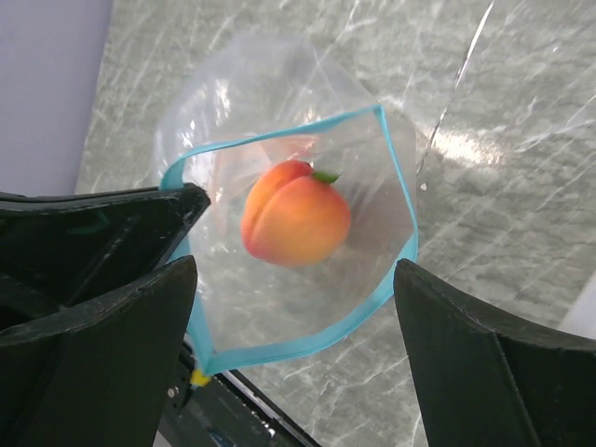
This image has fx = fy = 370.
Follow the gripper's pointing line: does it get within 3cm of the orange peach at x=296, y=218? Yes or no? No
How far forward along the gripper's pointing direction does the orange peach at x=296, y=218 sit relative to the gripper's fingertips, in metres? 0.071m or so.
